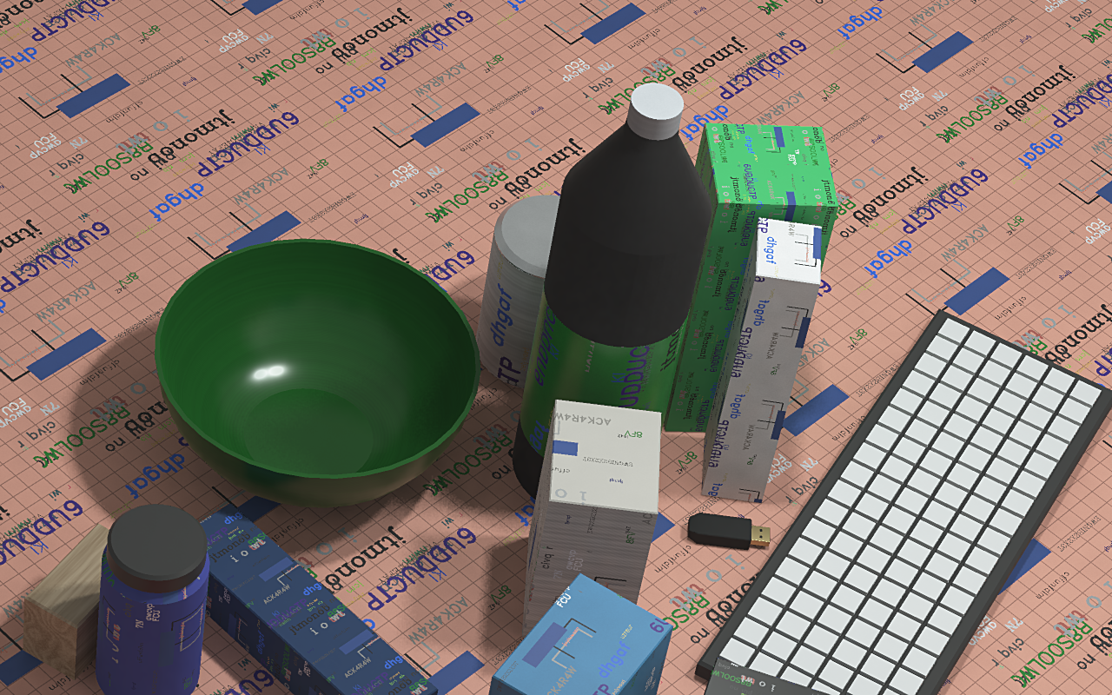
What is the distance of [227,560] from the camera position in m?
2.035

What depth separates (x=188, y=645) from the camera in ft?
6.444

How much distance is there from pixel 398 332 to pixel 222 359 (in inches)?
4.37

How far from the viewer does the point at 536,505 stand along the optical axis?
82.33 inches

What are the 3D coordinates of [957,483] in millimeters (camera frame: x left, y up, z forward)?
(-253, -85, 2184)

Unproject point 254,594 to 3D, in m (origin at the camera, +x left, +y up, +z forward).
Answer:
(0.175, -0.144, 2.020)

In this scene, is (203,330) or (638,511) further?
(203,330)

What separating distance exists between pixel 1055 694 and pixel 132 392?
59.8cm

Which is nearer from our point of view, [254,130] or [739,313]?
[739,313]

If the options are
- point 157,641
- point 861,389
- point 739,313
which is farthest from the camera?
point 861,389

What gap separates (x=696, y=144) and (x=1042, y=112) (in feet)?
0.852

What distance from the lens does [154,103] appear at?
234.8cm

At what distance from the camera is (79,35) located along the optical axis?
2385 millimetres

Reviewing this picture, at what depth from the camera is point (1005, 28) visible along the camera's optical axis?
2.520m

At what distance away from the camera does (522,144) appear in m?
2.368

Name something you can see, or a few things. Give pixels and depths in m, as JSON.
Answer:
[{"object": "keyboard", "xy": [916, 519], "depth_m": 2.162}, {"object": "plug", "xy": [726, 532], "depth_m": 2.139}]

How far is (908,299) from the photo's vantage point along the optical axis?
231.5 cm

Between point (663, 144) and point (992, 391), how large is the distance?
0.389 m
